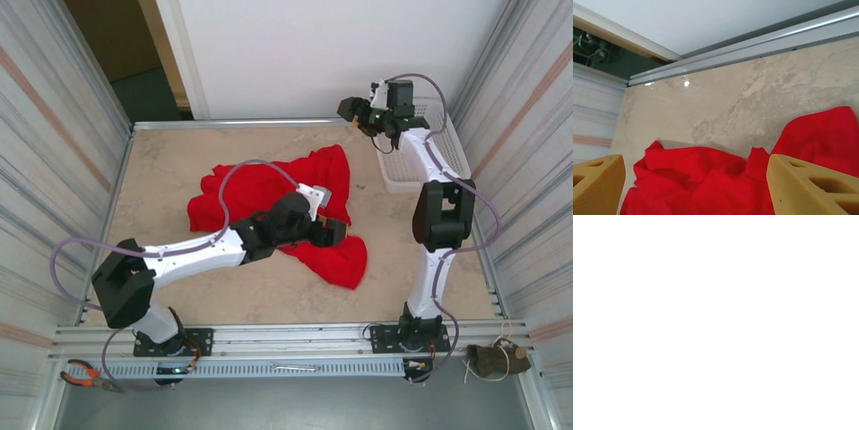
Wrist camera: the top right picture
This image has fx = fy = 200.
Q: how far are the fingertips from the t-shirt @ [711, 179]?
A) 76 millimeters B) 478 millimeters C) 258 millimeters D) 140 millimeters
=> C) 258 millimeters
